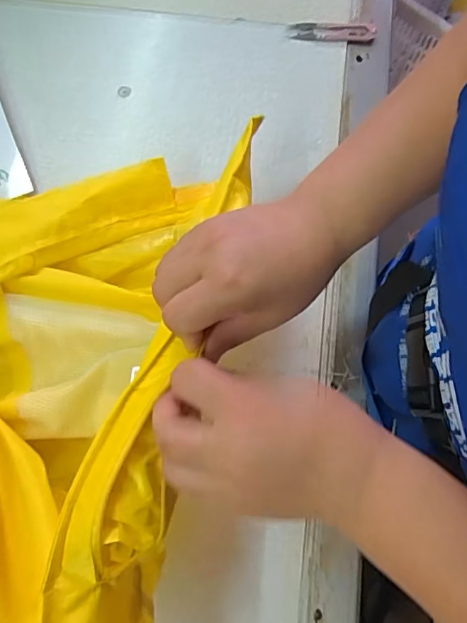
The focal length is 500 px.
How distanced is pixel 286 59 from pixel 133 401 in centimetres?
44.7

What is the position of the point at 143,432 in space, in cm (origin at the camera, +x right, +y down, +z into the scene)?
(-5.3, 6.9, 30.8)

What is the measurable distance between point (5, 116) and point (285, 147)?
0.31 metres

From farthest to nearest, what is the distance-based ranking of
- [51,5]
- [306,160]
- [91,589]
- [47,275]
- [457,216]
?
[51,5] → [306,160] → [47,275] → [91,589] → [457,216]

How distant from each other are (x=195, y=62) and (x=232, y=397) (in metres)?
0.45

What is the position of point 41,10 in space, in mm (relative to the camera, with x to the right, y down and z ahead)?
(-235, -371, 588)

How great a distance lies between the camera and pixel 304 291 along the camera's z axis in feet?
0.97

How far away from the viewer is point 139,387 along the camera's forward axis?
32.2cm

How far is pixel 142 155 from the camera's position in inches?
21.07

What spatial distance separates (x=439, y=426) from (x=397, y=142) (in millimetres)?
181

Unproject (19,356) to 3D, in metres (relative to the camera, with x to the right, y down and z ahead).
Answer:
(-0.185, 0.035, 0.444)

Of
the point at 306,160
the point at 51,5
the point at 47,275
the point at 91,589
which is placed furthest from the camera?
the point at 51,5

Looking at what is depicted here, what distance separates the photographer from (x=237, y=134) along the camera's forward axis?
0.54 m

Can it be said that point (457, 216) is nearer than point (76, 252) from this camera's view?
Yes

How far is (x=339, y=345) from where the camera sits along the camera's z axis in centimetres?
49.5

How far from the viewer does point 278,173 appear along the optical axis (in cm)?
52.6

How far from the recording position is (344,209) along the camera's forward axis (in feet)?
1.00

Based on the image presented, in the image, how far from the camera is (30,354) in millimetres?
442

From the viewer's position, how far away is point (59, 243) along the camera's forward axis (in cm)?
43.5

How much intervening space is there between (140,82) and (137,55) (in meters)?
0.04

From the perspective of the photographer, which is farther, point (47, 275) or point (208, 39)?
point (208, 39)

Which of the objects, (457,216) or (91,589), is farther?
(91,589)

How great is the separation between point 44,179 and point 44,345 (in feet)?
0.66
